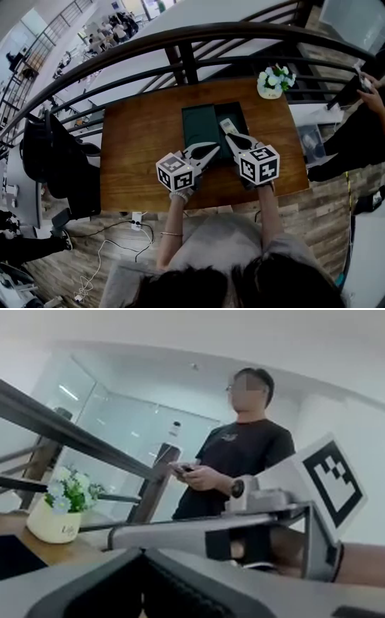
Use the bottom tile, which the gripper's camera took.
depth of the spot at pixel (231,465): 0.89 m
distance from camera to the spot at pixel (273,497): 0.16 m
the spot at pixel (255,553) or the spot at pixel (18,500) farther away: The spot at pixel (18,500)
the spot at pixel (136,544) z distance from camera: 0.12 m
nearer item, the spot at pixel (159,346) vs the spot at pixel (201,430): The spot at pixel (159,346)
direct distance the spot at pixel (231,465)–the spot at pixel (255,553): 0.76 m
